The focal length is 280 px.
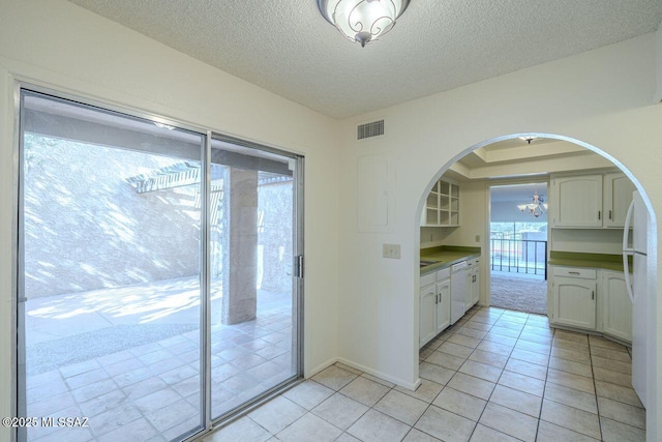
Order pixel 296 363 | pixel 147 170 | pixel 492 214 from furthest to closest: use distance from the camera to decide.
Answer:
pixel 492 214, pixel 296 363, pixel 147 170

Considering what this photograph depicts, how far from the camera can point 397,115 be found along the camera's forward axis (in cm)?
259

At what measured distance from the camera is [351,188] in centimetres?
289

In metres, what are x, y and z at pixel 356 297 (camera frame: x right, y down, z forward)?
(0.26, 0.79, 2.84)

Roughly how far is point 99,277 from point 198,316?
2.12 ft

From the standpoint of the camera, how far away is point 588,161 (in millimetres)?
3703

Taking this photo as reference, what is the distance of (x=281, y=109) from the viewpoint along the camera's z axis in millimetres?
2455

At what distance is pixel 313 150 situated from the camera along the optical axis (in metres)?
2.73

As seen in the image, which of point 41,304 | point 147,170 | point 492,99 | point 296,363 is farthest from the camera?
point 296,363

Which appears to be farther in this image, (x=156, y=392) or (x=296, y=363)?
(x=296, y=363)

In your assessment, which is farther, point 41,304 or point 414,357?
point 414,357

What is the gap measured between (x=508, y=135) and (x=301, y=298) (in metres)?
2.20

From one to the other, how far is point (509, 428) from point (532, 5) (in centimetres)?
264

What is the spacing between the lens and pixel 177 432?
185 cm

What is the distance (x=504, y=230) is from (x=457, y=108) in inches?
372

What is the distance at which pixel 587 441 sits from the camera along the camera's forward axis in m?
1.83

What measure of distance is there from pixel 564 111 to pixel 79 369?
3367 millimetres

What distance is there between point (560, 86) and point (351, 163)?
1716 millimetres

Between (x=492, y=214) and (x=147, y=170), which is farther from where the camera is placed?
(x=492, y=214)

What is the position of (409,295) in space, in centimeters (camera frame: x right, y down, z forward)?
(71, 67, 249)

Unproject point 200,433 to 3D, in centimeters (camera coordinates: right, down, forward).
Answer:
(-90, 146, 190)

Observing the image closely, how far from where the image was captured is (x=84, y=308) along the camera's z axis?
1548 mm

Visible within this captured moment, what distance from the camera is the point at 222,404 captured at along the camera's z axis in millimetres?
2121
